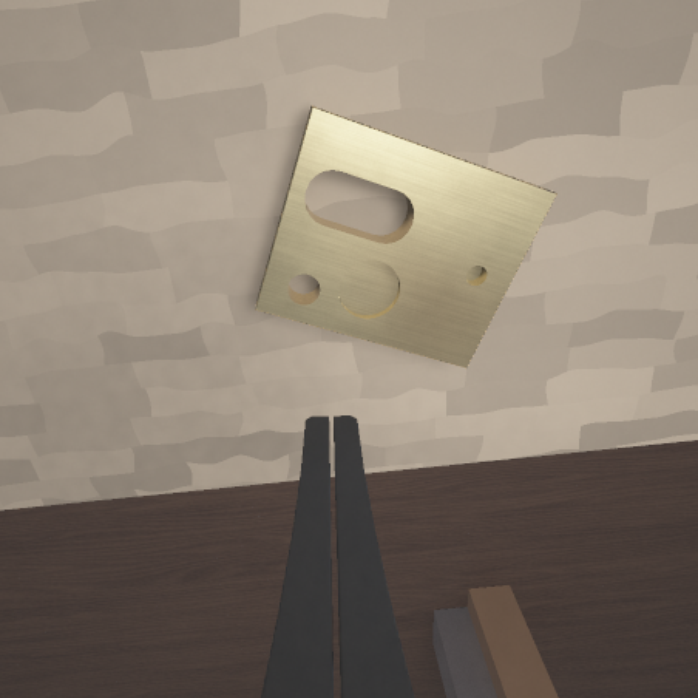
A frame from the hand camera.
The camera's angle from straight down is 27 degrees.
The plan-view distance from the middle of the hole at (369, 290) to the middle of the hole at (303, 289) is 0.03 m.
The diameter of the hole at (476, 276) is 0.01 m.
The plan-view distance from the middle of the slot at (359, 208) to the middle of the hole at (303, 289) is 0.05 m.
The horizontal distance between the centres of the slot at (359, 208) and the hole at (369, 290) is 0.04 m.
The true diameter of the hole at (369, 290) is 0.03 m.
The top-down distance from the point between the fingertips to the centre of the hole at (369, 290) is 0.04 m.
